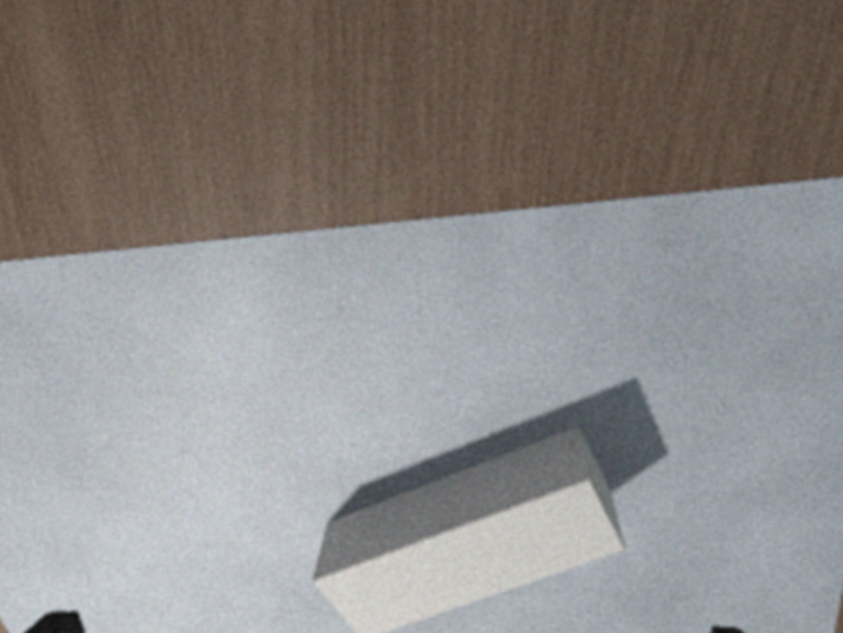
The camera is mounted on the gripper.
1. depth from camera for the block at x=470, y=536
Measured from the camera, the block at x=470, y=536 is 23.8cm away.
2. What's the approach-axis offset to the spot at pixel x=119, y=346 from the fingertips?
The fingertips would draw level with the spot at pixel x=119, y=346 after a forward move of 12.4cm.
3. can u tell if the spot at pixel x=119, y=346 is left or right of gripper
To center on the spot at pixel x=119, y=346, the arm must translate left.
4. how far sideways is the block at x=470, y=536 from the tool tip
The off-center distance of the block at x=470, y=536 from the gripper centerline is 0.8cm right.
